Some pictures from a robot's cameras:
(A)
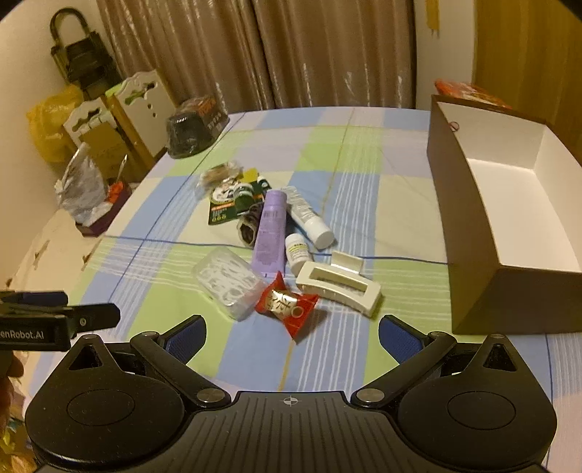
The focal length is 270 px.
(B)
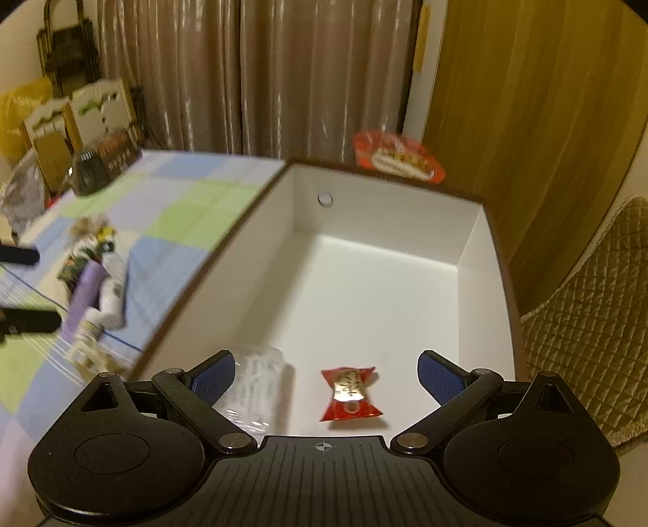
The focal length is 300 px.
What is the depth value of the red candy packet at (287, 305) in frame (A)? The depth of the red candy packet at (287, 305) in frame (A) is 10.0 inches.
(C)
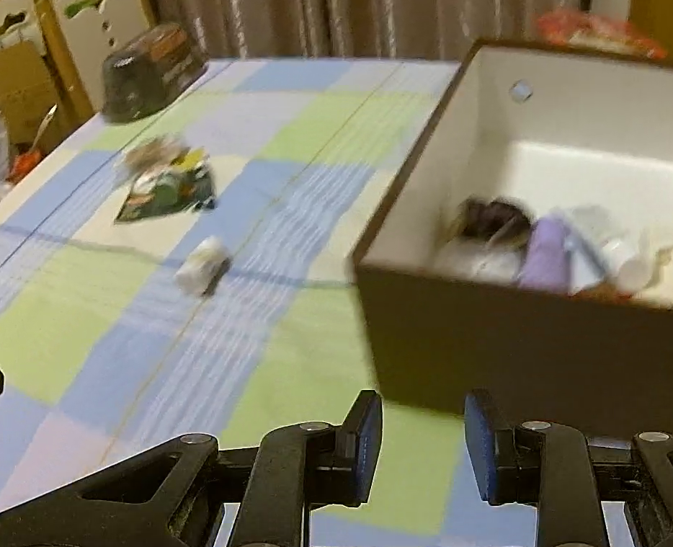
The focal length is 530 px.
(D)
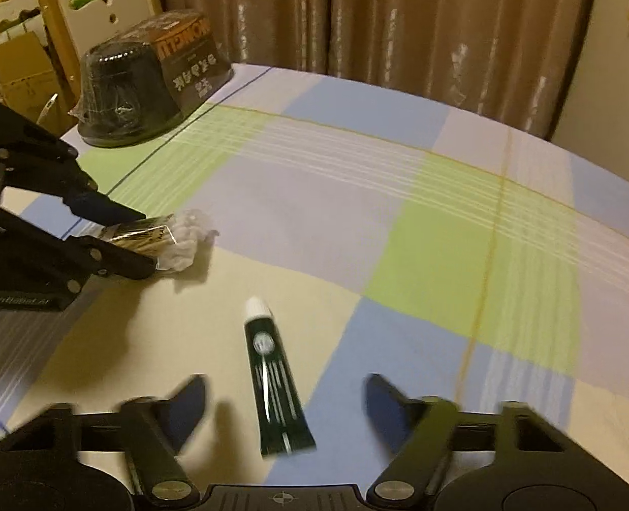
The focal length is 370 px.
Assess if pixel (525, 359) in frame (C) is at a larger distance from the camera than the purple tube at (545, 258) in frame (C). No
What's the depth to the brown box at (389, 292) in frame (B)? The camera sees the brown box at (389, 292) in frame (B) at a depth of 13.9 inches.
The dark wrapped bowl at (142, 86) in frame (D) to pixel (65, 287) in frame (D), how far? From the dark wrapped bowl at (142, 86) in frame (D) to pixel (65, 287) in frame (D) it is 8.9 inches.
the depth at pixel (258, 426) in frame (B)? The distance from the camera to pixel (258, 426) in frame (B) is 8.5 inches.
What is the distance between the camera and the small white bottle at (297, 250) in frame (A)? Measured from the camera, the small white bottle at (297, 250) in frame (A) is 11.9 inches away.
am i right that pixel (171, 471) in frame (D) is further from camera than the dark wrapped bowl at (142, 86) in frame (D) No
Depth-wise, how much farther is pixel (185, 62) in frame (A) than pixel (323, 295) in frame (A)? The extra depth of pixel (185, 62) in frame (A) over pixel (323, 295) in frame (A) is 37.5 inches.
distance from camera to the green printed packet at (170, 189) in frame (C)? The green printed packet at (170, 189) in frame (C) is at a depth of 20.3 inches.
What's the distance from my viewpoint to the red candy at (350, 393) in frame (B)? The red candy at (350, 393) in frame (B) appears at a camera distance of 9.2 inches.
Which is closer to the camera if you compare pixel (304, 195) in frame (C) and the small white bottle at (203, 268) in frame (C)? Weighing pixel (304, 195) in frame (C) against the small white bottle at (203, 268) in frame (C) for camera distance, the nearer is the small white bottle at (203, 268) in frame (C).
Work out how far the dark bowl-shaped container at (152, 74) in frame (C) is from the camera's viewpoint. The dark bowl-shaped container at (152, 74) in frame (C) lies at roughly 27.3 inches from the camera.
